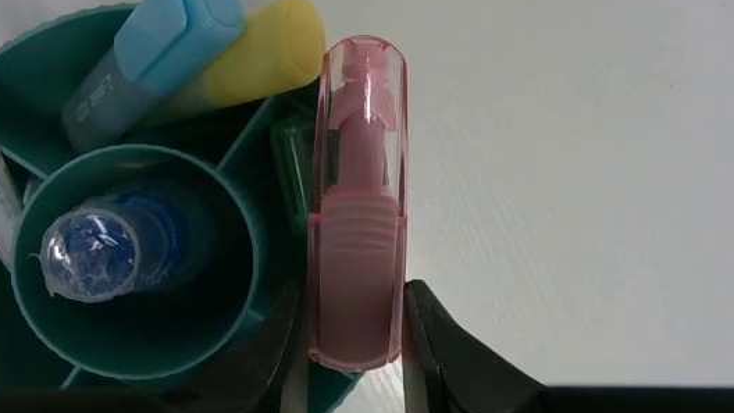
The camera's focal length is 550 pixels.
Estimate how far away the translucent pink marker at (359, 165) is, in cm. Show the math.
True size ≈ 8.0 cm
Edge pixels: (355, 370), (362, 37)
Size in pixels = √((362 − 355)² + (370 − 37)²) = 333 px
Depth = focal length × true size ÷ size in pixels = 550 × 8.0 ÷ 333 = 13.2 cm
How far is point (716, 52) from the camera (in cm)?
28.5
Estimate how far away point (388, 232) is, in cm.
13.3
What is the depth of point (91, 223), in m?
0.101
